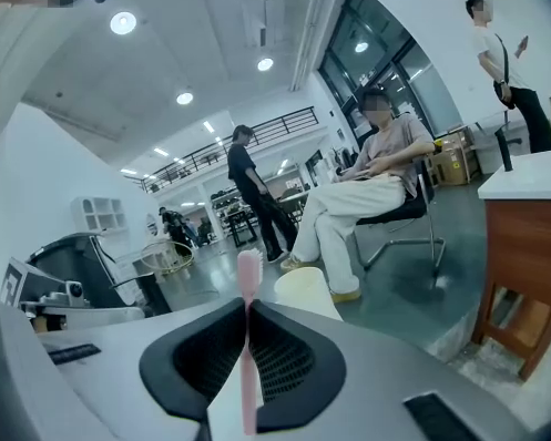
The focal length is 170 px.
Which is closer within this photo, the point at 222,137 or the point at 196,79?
the point at 196,79

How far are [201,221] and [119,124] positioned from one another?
16.249 feet

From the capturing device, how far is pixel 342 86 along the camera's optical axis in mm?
4231

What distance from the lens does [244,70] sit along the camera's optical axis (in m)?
4.339

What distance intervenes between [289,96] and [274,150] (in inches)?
92.75

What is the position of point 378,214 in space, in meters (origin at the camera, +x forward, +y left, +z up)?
(0.816, -0.535, 0.027)

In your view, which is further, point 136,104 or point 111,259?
point 136,104

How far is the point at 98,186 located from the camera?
76.34 inches

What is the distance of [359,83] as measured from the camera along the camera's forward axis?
353.3cm

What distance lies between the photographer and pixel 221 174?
5663mm

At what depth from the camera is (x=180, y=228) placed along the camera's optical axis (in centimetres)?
402.4

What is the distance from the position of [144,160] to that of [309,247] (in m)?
7.417

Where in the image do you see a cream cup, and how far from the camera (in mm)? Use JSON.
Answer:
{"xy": [304, 287], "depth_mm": 252}

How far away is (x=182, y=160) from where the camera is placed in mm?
5594

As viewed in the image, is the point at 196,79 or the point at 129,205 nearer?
the point at 129,205

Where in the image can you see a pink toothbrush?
(247, 362)

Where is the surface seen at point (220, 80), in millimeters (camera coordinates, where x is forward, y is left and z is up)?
(4367, 1733, 4748)

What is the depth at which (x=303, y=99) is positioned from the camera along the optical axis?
18.266 feet

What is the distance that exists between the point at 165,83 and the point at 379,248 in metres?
6.633
